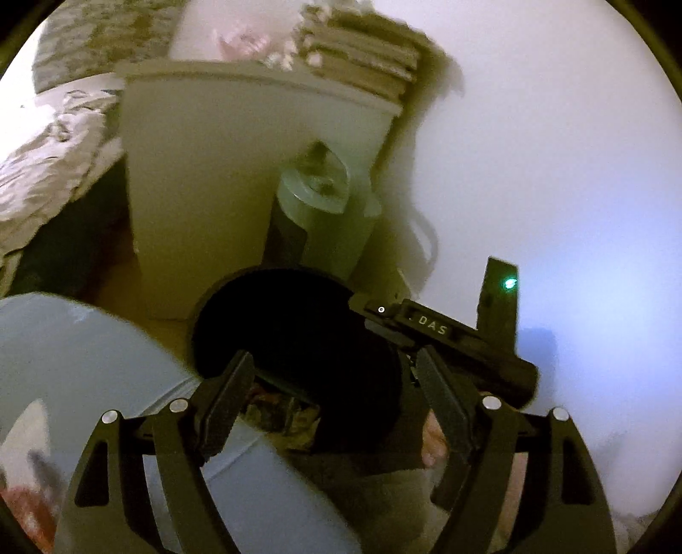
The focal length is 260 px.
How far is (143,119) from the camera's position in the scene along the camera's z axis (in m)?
0.32

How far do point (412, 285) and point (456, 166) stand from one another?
0.836 feet

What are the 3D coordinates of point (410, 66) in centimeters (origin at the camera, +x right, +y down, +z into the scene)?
(15.6, -45.1, 38.6)

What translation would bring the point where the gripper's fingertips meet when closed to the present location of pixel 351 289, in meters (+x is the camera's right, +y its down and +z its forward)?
(0.024, -0.026, 0.264)

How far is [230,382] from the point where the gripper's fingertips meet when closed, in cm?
5.9

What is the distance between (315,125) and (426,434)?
1.778 feet

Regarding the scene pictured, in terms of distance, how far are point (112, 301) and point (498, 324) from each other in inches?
40.22

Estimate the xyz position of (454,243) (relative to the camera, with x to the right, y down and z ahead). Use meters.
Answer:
(0.212, -0.072, 0.428)

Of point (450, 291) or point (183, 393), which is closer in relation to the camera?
point (183, 393)

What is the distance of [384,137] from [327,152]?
0.16 metres

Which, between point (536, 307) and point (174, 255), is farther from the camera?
point (174, 255)

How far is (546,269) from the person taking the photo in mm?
276

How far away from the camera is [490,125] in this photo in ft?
1.07

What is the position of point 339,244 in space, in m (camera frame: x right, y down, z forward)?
(0.007, -0.067, 0.441)

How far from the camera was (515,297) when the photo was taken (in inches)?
7.03

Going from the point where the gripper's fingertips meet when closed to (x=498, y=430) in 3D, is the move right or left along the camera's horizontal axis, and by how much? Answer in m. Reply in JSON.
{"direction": "right", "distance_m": 0.047}

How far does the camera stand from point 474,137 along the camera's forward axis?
1.183ft

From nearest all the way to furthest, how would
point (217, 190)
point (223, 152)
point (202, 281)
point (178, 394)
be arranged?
1. point (178, 394)
2. point (223, 152)
3. point (217, 190)
4. point (202, 281)

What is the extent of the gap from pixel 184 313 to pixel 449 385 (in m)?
0.86

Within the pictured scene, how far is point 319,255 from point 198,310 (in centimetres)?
23.2

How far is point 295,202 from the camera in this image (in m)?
0.40

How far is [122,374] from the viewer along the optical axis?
14.6 cm

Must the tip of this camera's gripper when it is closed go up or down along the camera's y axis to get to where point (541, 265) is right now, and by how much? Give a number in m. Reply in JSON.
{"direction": "up", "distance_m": 0.061}

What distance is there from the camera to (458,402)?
72mm

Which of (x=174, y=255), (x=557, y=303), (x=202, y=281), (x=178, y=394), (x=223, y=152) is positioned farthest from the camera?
(x=202, y=281)

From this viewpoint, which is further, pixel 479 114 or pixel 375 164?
pixel 375 164

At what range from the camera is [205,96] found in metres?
0.34
